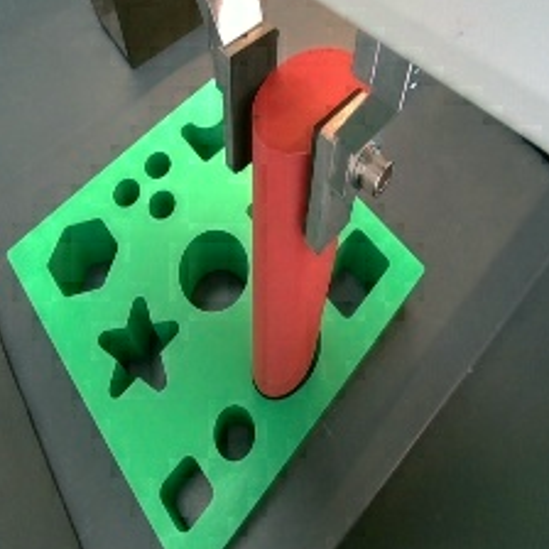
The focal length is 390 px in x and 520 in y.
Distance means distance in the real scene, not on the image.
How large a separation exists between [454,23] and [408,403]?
0.277 metres

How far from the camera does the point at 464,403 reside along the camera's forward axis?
290mm

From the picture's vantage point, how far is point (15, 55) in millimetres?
433

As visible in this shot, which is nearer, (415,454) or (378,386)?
(415,454)

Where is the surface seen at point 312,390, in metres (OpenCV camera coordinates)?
(0.025, 0.058, 0.259)

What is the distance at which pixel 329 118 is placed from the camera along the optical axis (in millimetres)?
124

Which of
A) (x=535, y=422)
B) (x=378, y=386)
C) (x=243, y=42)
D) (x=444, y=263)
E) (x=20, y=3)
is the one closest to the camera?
(x=243, y=42)

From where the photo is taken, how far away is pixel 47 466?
0.276 metres

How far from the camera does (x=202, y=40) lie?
1.474ft

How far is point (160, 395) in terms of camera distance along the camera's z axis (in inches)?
9.99

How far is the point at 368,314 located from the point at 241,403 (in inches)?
4.02

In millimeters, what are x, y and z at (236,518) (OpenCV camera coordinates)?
(-23, 110, 230)

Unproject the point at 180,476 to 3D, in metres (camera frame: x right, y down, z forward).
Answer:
(-0.064, 0.103, 0.258)

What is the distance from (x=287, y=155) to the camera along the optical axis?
0.120 m

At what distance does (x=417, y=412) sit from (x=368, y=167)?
0.239 metres

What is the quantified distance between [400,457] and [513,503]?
0.106m

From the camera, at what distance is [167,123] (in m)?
0.337

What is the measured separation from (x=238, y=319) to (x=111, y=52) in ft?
1.056

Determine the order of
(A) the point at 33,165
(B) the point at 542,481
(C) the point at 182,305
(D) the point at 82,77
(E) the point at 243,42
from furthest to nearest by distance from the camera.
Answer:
1. (D) the point at 82,77
2. (A) the point at 33,165
3. (C) the point at 182,305
4. (B) the point at 542,481
5. (E) the point at 243,42

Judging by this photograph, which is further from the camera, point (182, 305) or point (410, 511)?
point (182, 305)

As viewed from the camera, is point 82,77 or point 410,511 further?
point 82,77

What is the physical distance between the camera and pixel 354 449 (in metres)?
0.293

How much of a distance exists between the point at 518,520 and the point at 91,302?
272mm
